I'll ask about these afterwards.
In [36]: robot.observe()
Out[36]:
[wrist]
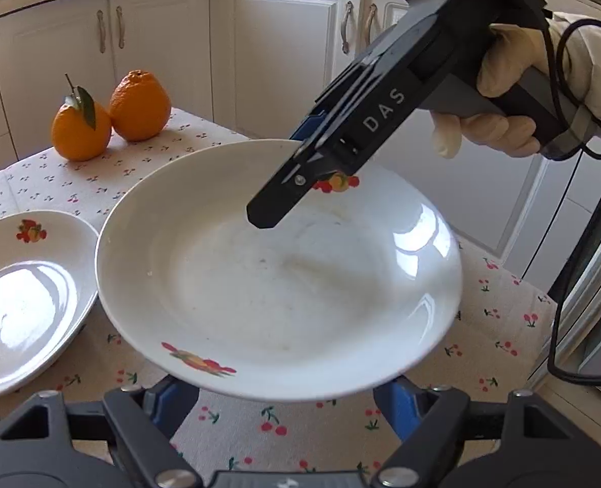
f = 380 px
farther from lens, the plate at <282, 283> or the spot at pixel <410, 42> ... The plate at <282, 283>
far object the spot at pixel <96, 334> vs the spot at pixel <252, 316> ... The spot at pixel <96, 334>
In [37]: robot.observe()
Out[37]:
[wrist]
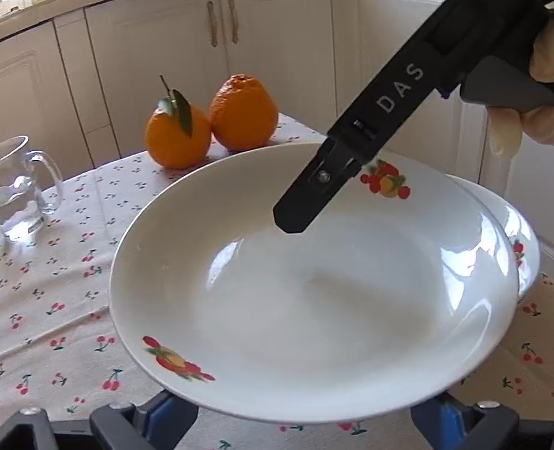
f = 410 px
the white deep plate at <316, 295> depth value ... 0.183 metres
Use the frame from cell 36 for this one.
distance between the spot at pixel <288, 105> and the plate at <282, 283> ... 1.038 metres
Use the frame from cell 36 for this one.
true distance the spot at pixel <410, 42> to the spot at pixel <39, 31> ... 1.125 metres
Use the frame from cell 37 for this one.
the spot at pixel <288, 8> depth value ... 1.165 metres
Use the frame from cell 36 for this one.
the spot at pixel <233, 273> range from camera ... 0.194 metres
